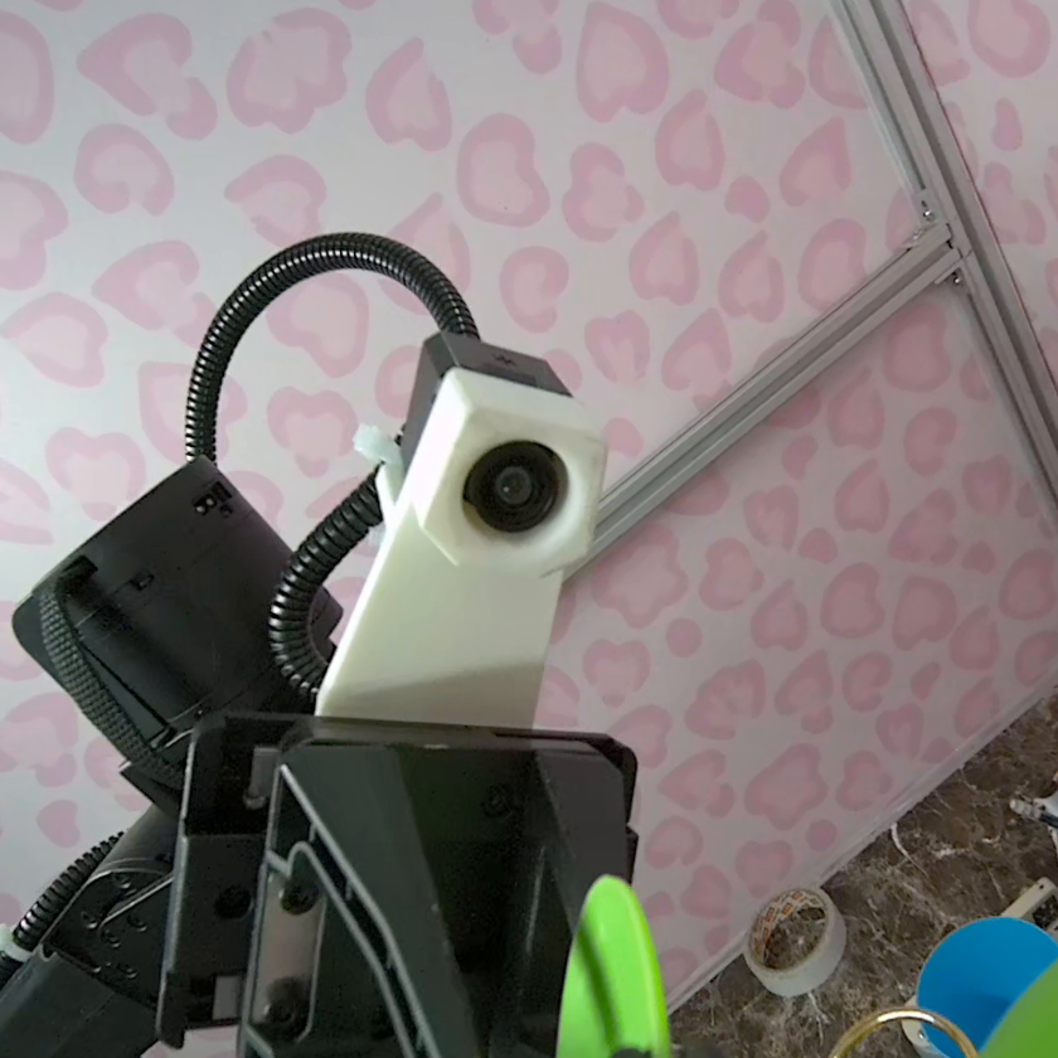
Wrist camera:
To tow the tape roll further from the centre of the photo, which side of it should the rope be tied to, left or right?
Right.
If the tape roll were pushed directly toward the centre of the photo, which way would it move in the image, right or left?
Left.
